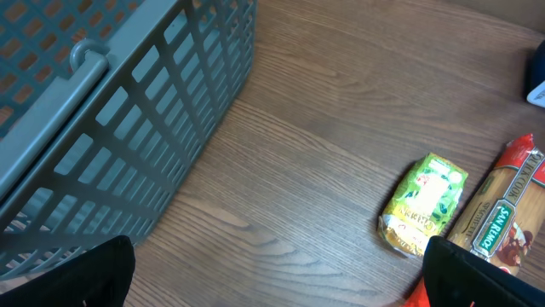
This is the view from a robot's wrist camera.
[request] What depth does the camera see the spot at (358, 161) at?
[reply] About 41 centimetres from the camera.
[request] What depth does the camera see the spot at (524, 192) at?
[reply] About 35 centimetres from the camera.
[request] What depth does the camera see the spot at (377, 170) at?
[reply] About 40 centimetres from the camera.
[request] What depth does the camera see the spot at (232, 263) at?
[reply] About 36 centimetres from the camera.
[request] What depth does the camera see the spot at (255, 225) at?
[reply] About 37 centimetres from the camera.
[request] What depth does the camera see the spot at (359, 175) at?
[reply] About 40 centimetres from the camera.
